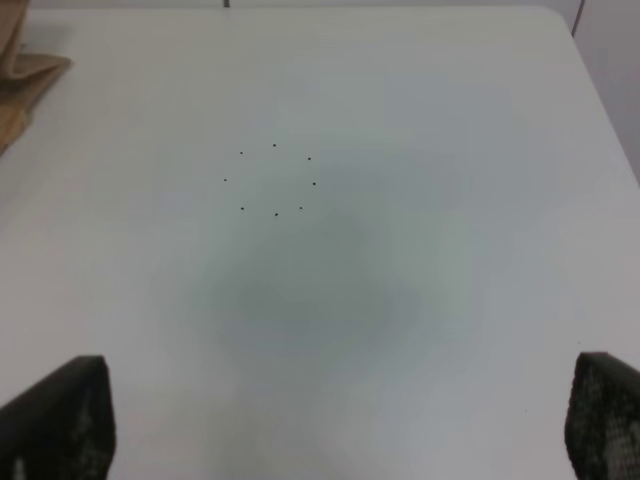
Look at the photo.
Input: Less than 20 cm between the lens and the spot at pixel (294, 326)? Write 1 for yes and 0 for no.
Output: 0
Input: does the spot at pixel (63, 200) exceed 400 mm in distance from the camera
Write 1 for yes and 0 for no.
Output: 1
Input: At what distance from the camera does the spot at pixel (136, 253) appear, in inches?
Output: Its depth is about 18.5 in.
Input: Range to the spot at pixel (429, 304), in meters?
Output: The depth is 0.443 m.
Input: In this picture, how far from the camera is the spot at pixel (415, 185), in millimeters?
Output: Estimated at 524 mm.
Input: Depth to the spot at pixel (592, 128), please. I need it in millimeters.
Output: Roughly 577 mm from the viewpoint.
